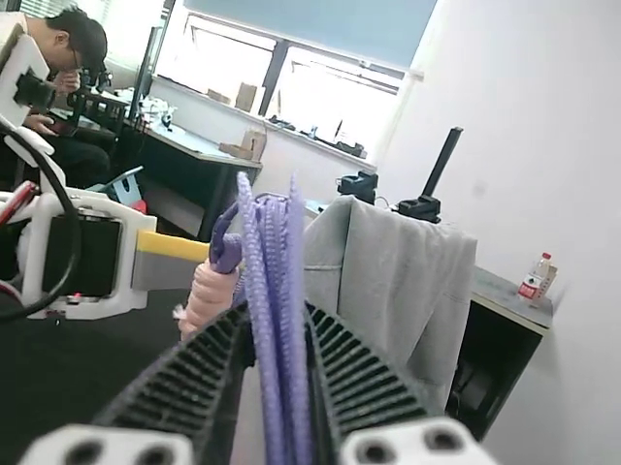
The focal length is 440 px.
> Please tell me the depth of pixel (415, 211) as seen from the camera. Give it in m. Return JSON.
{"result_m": 1.13}
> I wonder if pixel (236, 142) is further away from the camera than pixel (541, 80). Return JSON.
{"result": true}
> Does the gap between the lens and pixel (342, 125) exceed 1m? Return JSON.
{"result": true}
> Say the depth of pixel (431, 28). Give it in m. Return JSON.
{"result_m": 1.95}
